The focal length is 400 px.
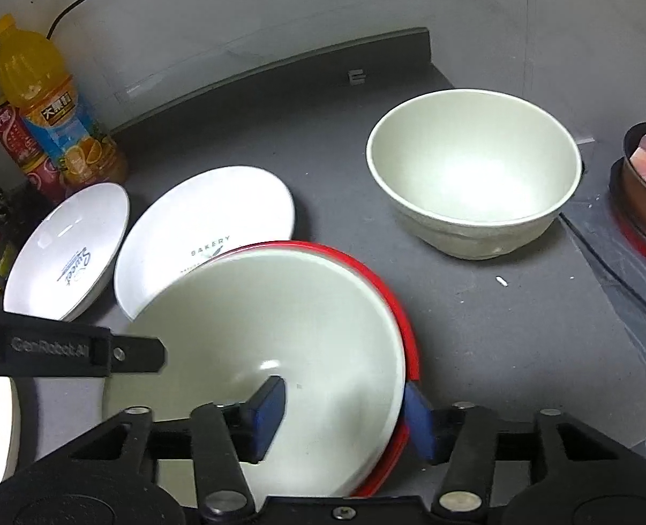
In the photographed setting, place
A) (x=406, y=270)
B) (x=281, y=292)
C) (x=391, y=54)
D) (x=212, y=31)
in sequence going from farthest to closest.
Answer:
(x=391, y=54)
(x=212, y=31)
(x=406, y=270)
(x=281, y=292)

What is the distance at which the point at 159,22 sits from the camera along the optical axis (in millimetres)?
379

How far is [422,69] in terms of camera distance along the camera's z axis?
1.491 ft

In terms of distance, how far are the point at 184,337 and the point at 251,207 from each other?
17.1 centimetres

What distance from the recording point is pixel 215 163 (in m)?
0.430

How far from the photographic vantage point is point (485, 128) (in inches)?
11.48

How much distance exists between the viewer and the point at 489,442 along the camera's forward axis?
7.2cm

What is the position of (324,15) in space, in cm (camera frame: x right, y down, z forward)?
(-0.1, -29.7, 41.4)

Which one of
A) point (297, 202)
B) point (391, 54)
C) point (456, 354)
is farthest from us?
point (391, 54)

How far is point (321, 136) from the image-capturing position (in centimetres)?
41.0

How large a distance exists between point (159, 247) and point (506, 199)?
30.5cm

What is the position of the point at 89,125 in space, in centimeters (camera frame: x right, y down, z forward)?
(-27.7, -16.5, 39.4)

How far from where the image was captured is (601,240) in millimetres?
506

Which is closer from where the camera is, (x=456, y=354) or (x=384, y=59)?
(x=456, y=354)

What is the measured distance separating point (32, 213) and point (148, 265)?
0.937 feet

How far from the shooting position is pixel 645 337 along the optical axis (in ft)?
1.334

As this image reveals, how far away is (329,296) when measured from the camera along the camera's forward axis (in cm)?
18.8

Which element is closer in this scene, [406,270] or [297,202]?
[406,270]

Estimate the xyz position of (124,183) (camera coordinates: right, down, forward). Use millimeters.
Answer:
(-257, -105, 465)

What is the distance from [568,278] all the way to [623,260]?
0.358 meters

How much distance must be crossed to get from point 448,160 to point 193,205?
9.15 inches

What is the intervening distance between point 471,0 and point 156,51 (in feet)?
1.305

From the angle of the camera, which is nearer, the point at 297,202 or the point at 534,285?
the point at 534,285
